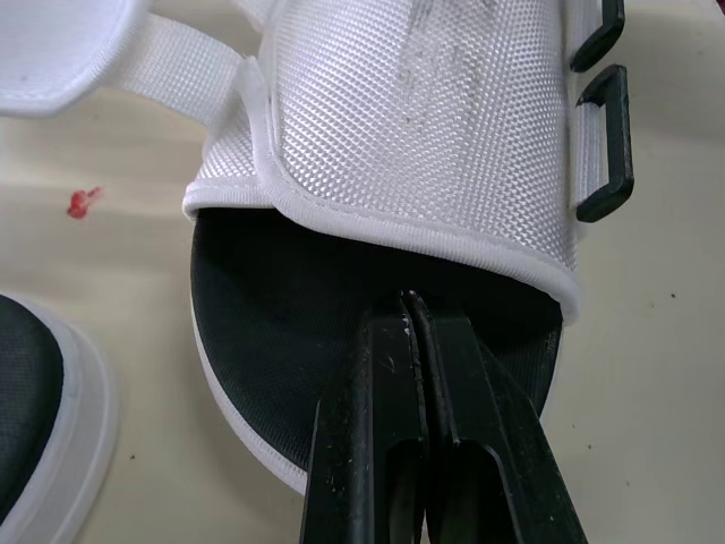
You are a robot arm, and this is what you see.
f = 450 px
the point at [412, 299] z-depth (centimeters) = 8.3
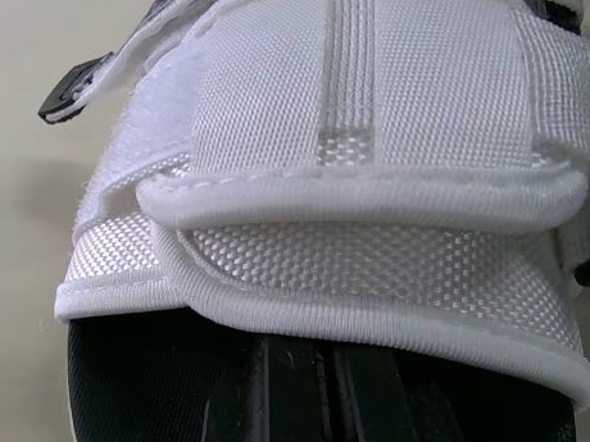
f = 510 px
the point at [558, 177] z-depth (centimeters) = 7.1
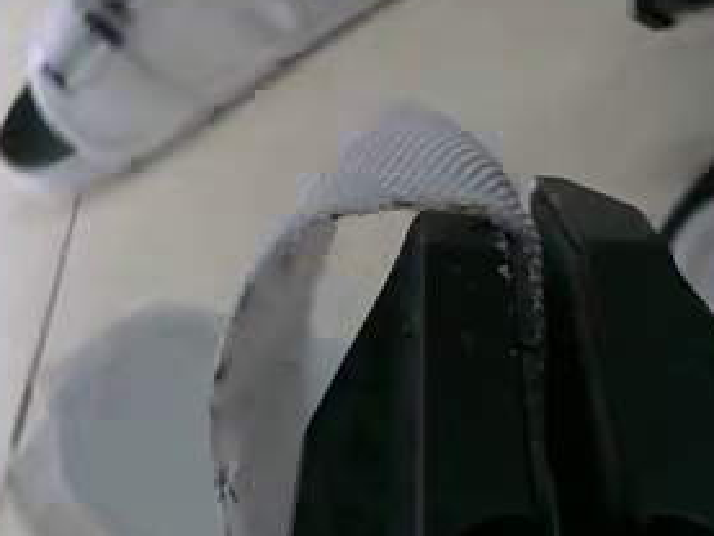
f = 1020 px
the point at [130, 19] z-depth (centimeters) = 34.1
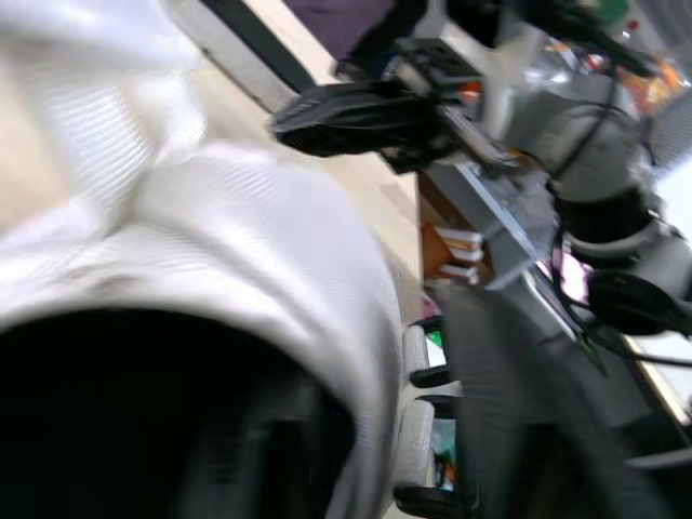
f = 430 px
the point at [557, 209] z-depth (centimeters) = 31.1
